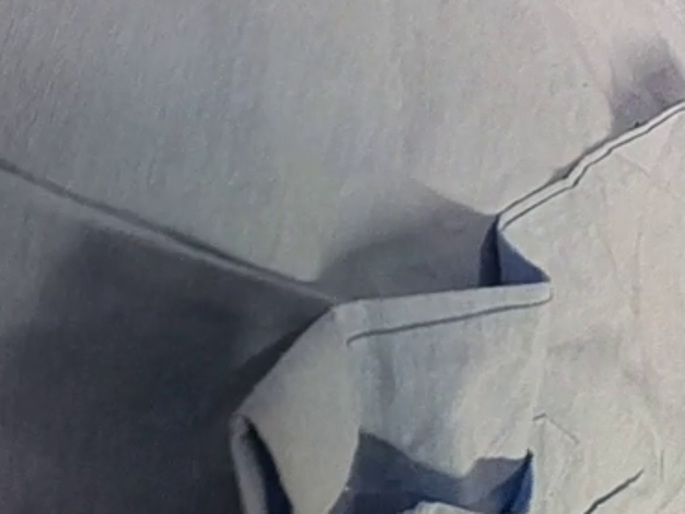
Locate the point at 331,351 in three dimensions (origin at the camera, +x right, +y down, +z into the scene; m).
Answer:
(-0.002, 0.021, 0.143)

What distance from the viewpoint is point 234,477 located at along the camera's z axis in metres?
0.13

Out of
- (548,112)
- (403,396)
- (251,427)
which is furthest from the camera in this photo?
(548,112)

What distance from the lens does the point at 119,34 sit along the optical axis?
118 mm

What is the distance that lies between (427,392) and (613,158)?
0.397 ft

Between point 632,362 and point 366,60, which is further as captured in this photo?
point 632,362

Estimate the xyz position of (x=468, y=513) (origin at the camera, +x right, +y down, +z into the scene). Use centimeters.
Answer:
(3.7, 7.1, 16.7)

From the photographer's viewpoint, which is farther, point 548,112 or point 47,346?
point 548,112

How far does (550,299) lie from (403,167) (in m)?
0.07

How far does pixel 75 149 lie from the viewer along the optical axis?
0.367 ft

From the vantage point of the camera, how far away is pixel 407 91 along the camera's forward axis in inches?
6.45

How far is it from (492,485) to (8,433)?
13.2 centimetres

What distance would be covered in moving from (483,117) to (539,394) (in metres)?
0.09

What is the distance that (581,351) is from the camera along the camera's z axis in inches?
8.05

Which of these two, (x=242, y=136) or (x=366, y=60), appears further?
(x=366, y=60)

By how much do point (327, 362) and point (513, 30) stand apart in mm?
125

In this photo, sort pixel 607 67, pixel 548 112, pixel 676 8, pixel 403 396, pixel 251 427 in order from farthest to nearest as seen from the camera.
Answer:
pixel 676 8 > pixel 607 67 > pixel 548 112 > pixel 403 396 > pixel 251 427

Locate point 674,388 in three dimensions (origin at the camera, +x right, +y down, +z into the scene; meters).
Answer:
(0.139, 0.052, 0.237)

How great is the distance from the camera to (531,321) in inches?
7.26

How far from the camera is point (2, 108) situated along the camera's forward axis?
0.10 m

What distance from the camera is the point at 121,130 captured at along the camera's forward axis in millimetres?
118

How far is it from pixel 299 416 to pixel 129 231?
2.13 inches

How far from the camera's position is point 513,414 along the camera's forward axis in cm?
18.0
